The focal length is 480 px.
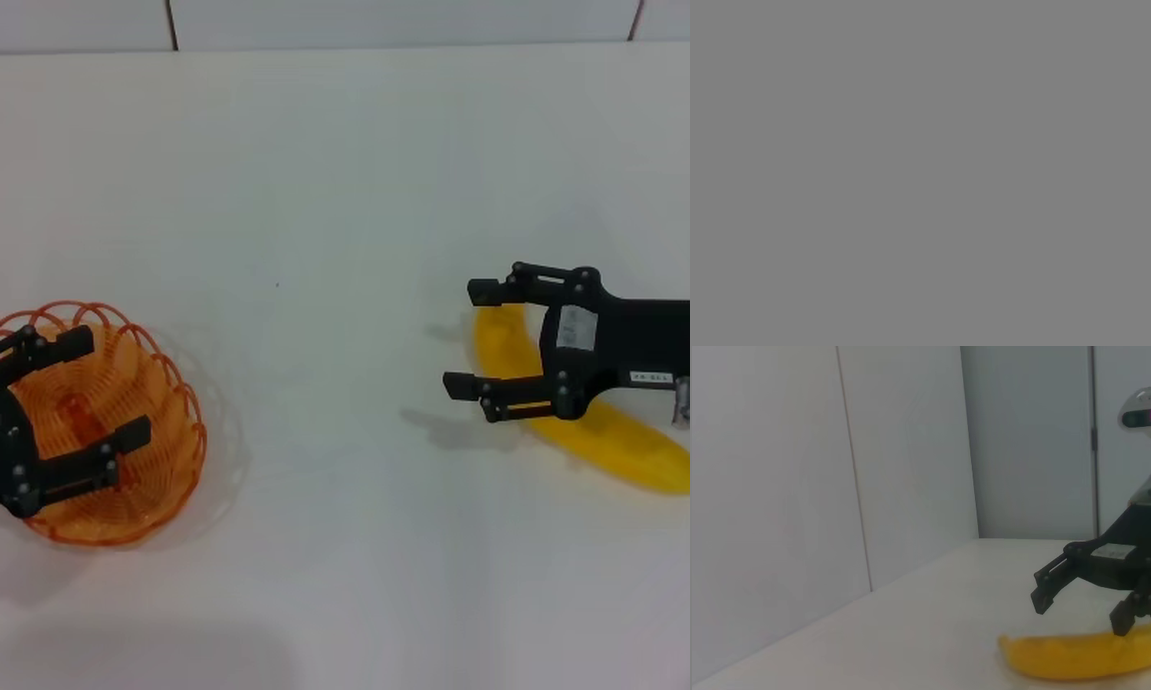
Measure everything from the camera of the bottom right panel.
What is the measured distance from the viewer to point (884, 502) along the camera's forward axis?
75.8 cm

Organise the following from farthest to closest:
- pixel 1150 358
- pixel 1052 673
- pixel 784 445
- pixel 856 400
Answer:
pixel 1150 358, pixel 856 400, pixel 784 445, pixel 1052 673

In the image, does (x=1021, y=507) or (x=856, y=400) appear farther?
(x=1021, y=507)

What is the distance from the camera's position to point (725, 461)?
0.520 metres

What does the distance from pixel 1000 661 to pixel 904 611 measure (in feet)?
0.653

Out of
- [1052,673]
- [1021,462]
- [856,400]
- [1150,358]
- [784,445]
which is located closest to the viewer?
[1052,673]

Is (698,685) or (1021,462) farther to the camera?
(1021,462)

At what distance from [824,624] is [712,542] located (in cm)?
19.3

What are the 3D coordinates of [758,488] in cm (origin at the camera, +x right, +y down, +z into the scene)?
(-18.9, -3.5, 55.8)

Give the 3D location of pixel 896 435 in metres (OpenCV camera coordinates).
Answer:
(-0.040, -0.135, 0.778)

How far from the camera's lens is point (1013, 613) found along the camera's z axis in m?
0.600

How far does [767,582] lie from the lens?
578 millimetres

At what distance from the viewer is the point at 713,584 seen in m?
0.517

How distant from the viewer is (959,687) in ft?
1.442

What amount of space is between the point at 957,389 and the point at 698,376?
0.556 m

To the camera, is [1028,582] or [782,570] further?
[1028,582]

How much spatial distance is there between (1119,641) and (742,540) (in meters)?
0.403

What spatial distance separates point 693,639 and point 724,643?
3.9 cm

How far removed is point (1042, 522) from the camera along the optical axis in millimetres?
985

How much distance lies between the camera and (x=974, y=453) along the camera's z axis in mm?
1017

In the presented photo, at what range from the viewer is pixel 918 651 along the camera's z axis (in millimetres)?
521

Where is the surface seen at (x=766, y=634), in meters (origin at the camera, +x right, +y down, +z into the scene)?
(-0.187, 0.140, 0.583)

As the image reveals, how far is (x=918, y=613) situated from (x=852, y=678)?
0.170 m
